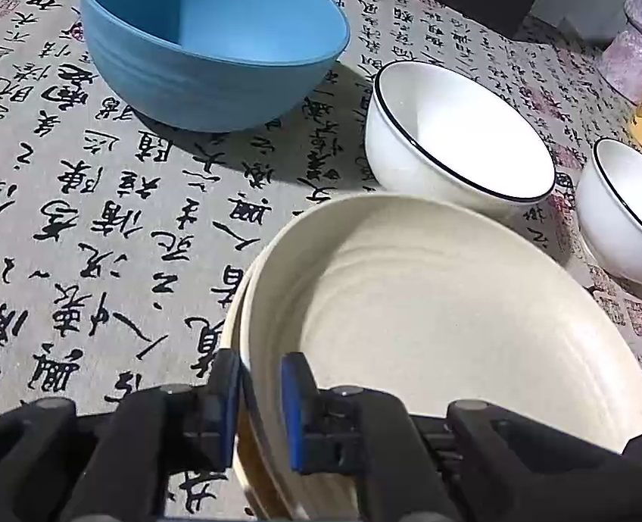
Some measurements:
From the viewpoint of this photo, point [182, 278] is 10 inches away.
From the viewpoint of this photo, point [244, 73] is 9 inches away.
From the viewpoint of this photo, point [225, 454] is 4 inches away.
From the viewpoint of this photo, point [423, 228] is 10 inches away.
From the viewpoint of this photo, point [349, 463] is 4 inches away.
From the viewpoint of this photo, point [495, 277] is 10 inches away.
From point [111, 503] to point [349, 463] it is 2 inches.
